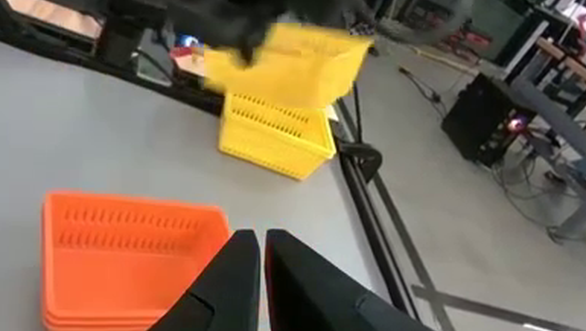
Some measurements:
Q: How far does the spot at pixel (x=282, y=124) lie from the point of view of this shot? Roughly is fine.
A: 0.7 metres
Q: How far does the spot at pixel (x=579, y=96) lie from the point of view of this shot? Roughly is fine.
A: 3.6 metres
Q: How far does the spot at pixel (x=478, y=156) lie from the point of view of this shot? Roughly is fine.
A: 3.6 metres
